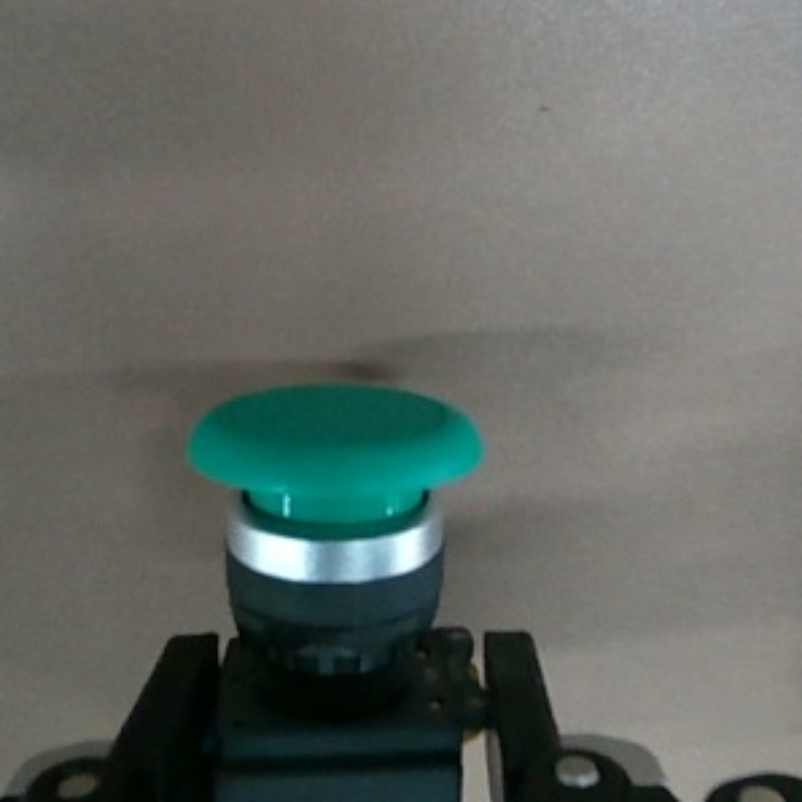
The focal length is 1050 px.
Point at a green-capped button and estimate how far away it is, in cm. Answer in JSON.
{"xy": [343, 458], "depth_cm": 12.9}
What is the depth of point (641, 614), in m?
0.181
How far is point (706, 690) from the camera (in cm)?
18.7
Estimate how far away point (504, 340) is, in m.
0.163
